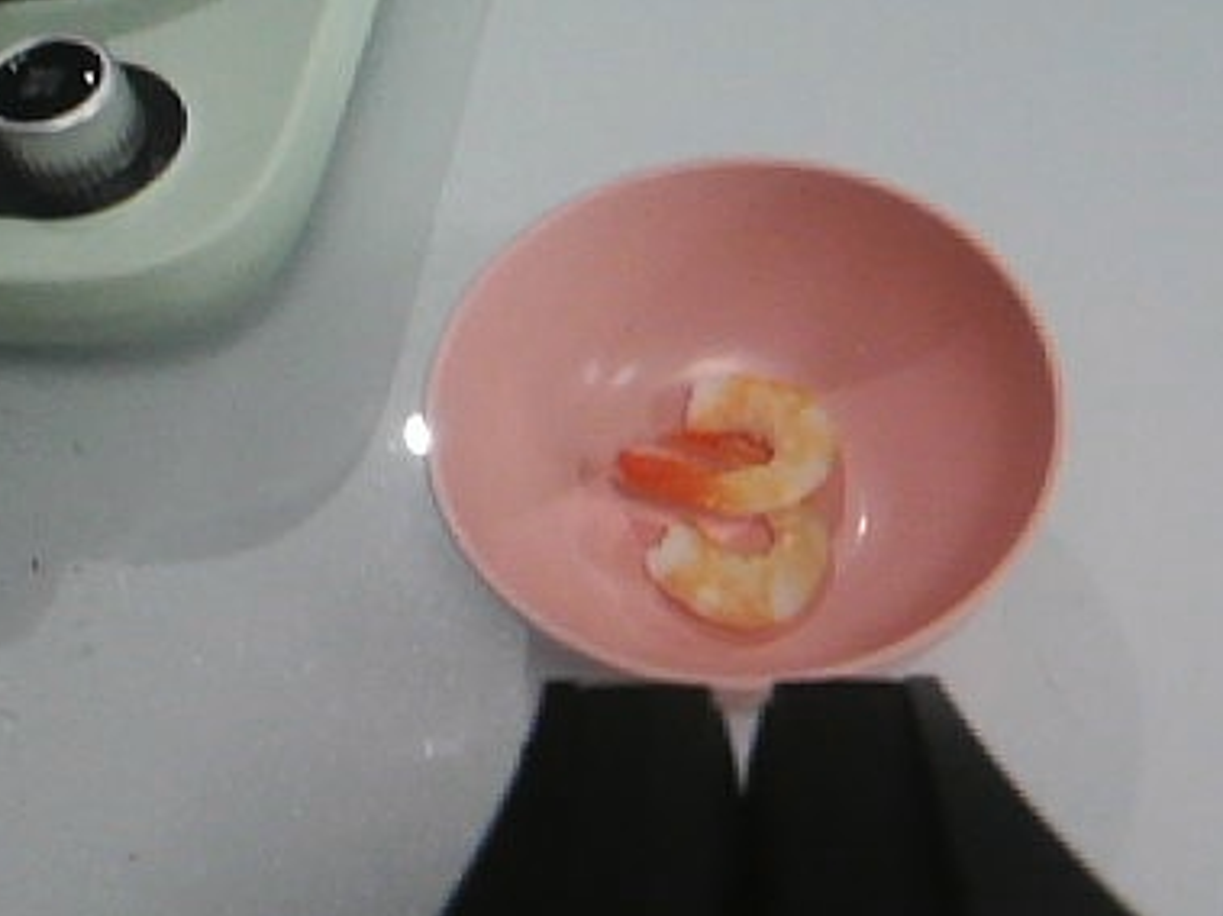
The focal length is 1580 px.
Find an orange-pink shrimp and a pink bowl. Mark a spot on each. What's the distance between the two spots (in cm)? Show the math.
Orange-pink shrimp: pixel (756, 449), depth ≈ 37.7 cm
Pink bowl: pixel (821, 278), depth ≈ 38.1 cm
Gap in the image plane ≈ 4.4 cm
Depth gap = 38.1 − 37.7 = 0.4 cm
Total distance = √(gap in the image plane² + depth gap²) = √(4.4² + 0.4²) = 4.4 cm
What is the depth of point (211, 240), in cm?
36.5
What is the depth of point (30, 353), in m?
0.417
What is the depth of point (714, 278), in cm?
38.3
